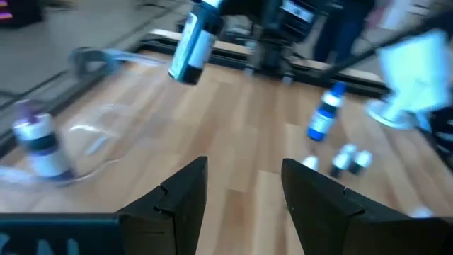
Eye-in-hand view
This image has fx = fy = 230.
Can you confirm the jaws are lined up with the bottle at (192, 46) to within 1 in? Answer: Nope.
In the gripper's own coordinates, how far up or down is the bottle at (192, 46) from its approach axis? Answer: 2.2 in up.
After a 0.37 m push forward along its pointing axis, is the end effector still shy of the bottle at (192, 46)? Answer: Nope.
